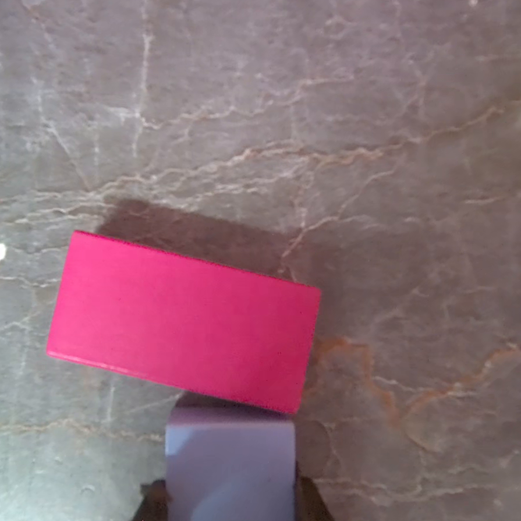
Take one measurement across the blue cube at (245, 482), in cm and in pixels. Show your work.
Real size ≈ 3.0 cm
Edge pixels: (165, 481), (294, 483)
Size in pixels = sqrt((294 - 165)^2 + (483 - 481)^2) = 129 px
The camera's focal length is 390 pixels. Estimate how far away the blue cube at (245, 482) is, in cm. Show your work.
Distance from the camera = focal length * real size / size in pixels = 390 * 3.0 / 129 = 9.1 cm
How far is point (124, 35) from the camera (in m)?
0.109
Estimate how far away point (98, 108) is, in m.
0.108
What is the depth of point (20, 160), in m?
0.107
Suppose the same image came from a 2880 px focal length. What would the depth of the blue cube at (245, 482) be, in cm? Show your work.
Distance from the camera = focal length * real size / size in pixels = 2880 * 3.0 / 129 = 67.0 cm
